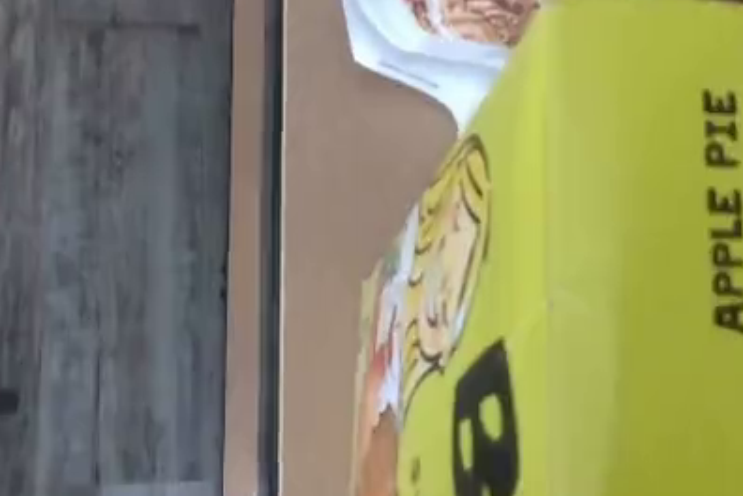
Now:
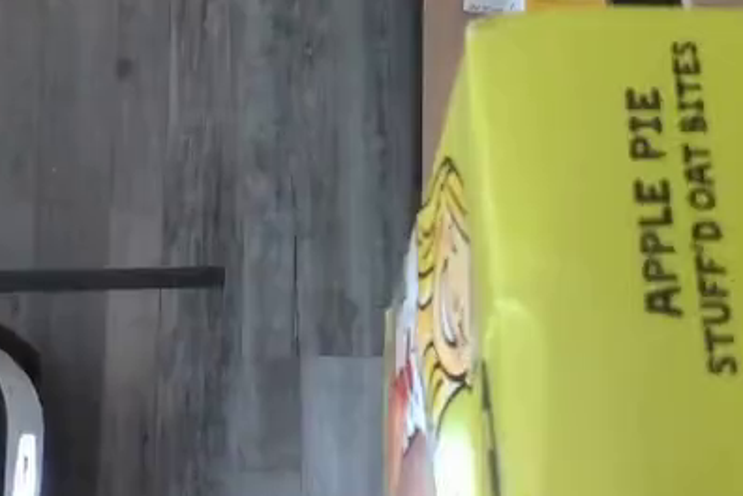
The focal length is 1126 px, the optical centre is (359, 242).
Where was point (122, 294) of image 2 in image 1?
out of view
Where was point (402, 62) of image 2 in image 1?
[216, 173]
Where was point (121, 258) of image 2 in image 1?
out of view
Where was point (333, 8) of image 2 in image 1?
[144, 118]
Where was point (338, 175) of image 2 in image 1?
[146, 290]
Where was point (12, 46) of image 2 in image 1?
out of view
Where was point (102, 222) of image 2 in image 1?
out of view
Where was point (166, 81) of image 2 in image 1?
out of view
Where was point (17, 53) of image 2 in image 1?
out of view
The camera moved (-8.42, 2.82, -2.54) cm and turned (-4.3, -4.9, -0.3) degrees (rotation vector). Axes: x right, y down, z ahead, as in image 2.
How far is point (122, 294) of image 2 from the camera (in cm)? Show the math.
Match in image 1: out of view, so can't triangulate
Depth by eye: about 100.8 cm
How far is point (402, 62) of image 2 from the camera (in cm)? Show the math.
Match in image 1: (216, 173)
Lens distortion: small
With the camera's turn undone = (216, 173) rotated by (4.3, 4.9, 0.3) degrees = (313, 88)
Shift in x = 313 - 402 = -89 px
Pixels from centre = 313 - 359 = -46 px
Depth = (focal length * move right - pixels from centre * move ahead) / shift = (1126 * (-8.42) - (-46) * (-2.54)) / (-89) = (-9480.92 - 116.84) / (-89) = -9597.76 / (-89) = 107.8 cm
